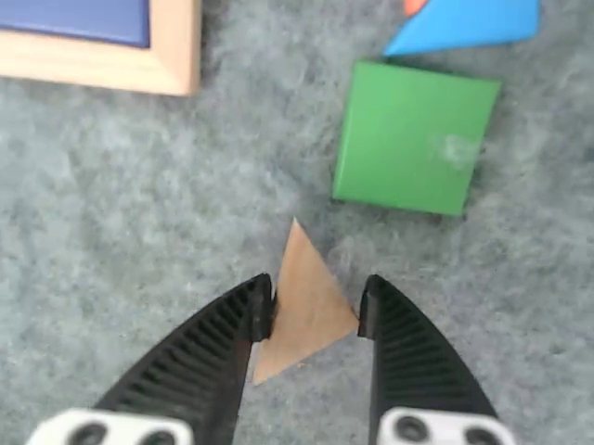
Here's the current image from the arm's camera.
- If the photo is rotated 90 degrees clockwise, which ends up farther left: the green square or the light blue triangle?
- The green square
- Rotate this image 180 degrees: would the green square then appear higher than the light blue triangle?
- Yes
